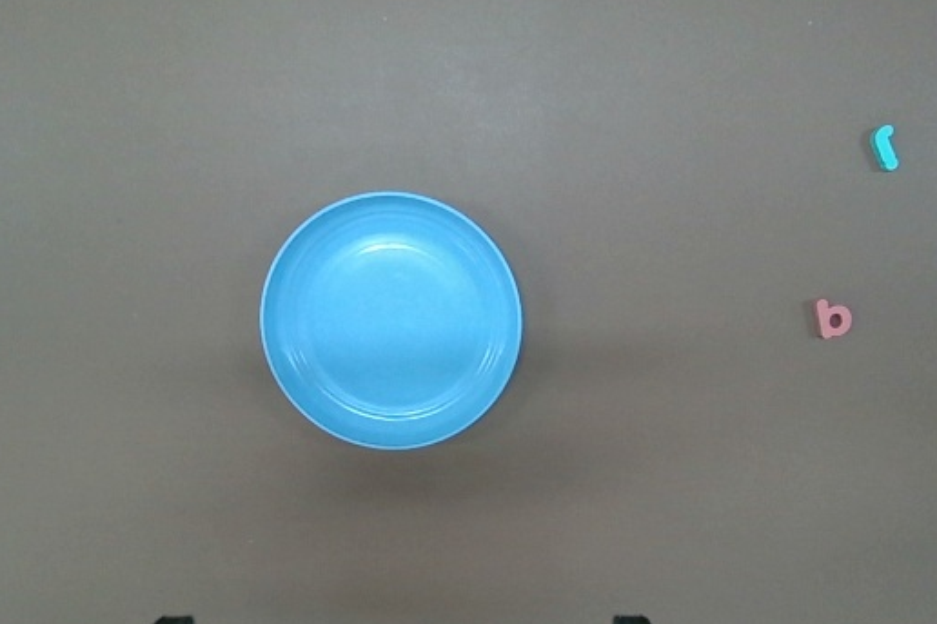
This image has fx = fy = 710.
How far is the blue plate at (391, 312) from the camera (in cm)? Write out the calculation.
Real size ≈ 19.5 cm
Opposite edges: (299, 229), (482, 412)
Apparent size = √((482 - 299)² + (412 - 229)²) = 259 px
Distance = focal length · real size / apparent size = 710 · 19.5 / 259 = 53.5 cm
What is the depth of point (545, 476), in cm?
58.1
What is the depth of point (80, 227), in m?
0.537
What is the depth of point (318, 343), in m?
0.548
